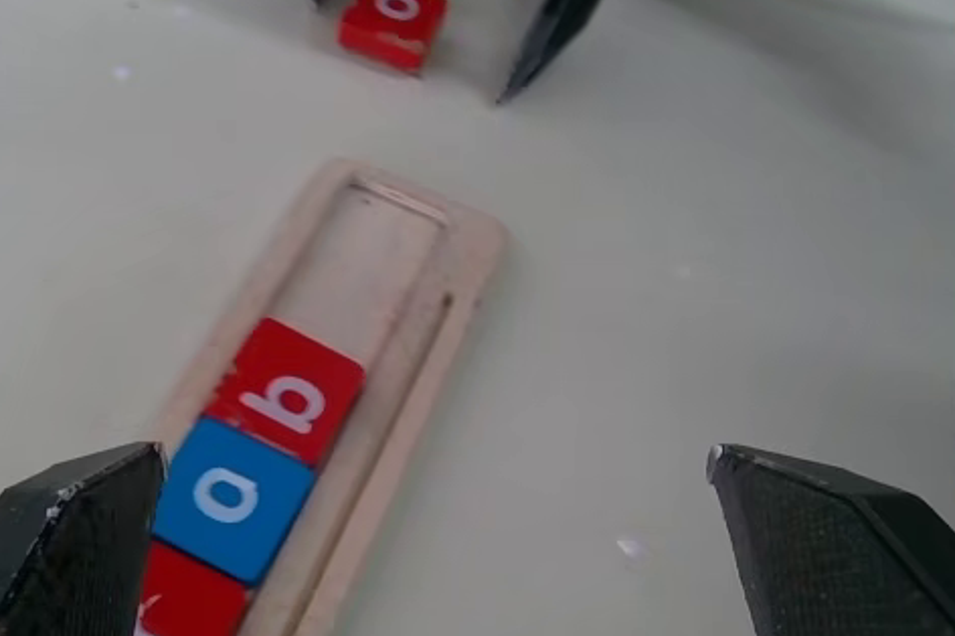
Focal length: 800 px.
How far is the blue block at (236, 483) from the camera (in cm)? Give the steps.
Physical size ≈ 3.1 cm
Edge pixels: (198, 559), (258, 440)
Apparent size = √((258 - 198)² + (559 - 440)²) = 133 px
Depth = focal length × physical size / apparent size = 800 × 3.1 / 133 = 18.6 cm
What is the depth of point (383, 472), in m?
0.192
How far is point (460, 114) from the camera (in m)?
0.252
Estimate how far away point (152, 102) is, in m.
0.234
